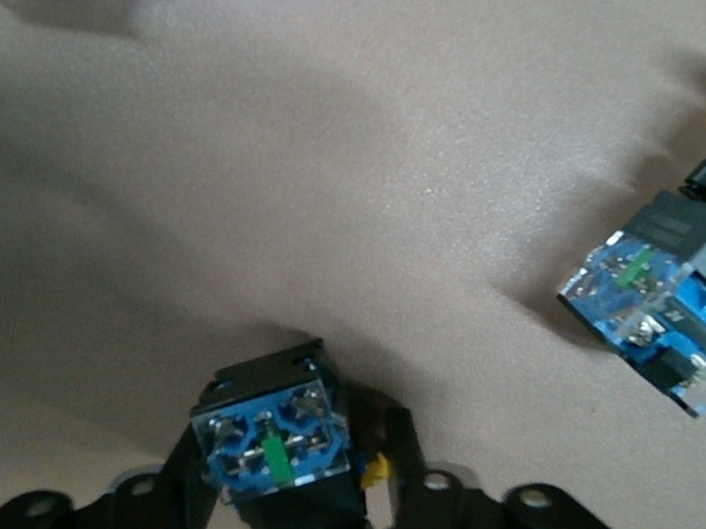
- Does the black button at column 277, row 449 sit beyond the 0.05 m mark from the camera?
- Yes.
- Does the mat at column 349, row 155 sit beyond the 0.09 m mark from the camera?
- Yes.
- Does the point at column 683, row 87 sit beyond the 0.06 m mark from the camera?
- Yes.
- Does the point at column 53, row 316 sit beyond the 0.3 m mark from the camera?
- No.
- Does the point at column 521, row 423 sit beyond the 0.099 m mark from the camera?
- Yes.
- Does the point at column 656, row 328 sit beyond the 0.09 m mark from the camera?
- Yes.
